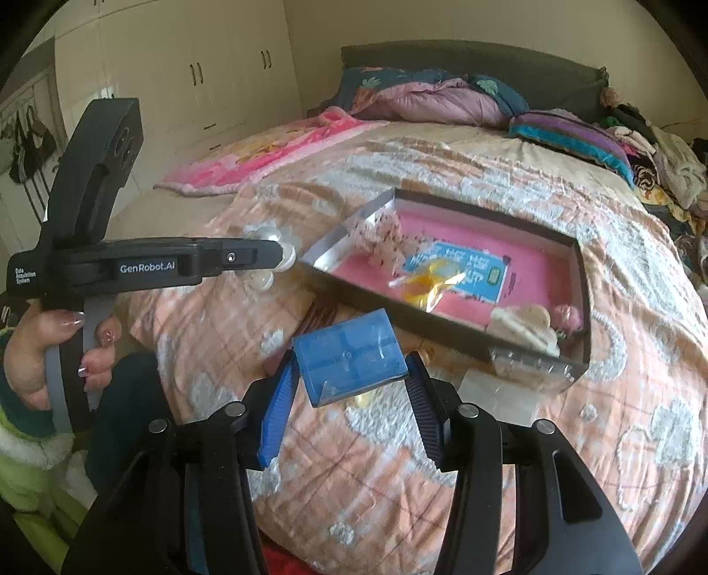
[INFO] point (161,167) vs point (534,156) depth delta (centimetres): 92.2
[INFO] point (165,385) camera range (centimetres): 26.0
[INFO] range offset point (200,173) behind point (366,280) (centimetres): 51.8
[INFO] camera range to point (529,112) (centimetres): 82.7
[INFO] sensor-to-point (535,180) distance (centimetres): 51.6
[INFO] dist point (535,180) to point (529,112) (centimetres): 70.5
